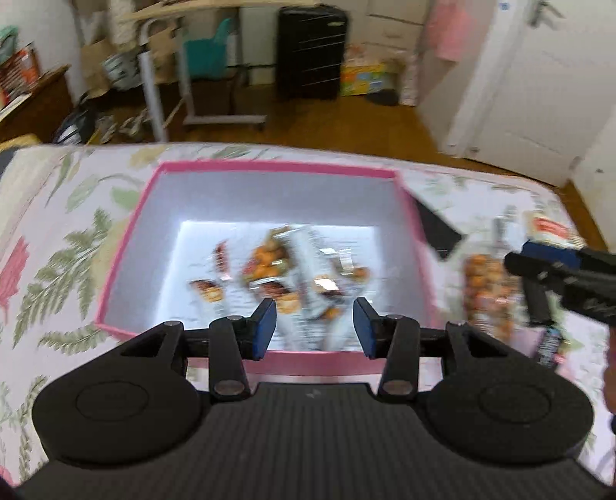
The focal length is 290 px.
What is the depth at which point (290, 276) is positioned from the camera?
0.29 meters

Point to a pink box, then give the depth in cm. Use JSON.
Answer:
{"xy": [131, 246], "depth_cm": 25.4}

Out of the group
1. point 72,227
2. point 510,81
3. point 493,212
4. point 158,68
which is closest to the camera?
point 72,227

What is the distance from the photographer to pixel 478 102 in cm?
105.5

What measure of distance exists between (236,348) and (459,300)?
34.7cm

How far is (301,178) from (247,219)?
0.341ft

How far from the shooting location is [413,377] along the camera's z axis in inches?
2.51

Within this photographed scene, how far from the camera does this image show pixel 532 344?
305mm

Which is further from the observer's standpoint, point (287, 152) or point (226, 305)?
point (287, 152)

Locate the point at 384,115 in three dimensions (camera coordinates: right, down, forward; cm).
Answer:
(41.3, -69.6, 148.0)

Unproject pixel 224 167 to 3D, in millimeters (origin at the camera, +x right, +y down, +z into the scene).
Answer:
(-100, -84, 318)

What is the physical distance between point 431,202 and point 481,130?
1081 mm

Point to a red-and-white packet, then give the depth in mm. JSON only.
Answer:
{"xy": [554, 230], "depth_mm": 387}

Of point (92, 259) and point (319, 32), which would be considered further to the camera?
point (319, 32)

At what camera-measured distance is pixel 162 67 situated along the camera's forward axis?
3.592ft

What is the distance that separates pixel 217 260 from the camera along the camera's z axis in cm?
33.0

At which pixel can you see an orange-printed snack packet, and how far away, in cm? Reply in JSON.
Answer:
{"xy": [485, 292], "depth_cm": 32.3}

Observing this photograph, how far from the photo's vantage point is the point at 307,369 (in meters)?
0.24

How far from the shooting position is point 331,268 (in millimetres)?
315

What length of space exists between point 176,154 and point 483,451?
0.56 m
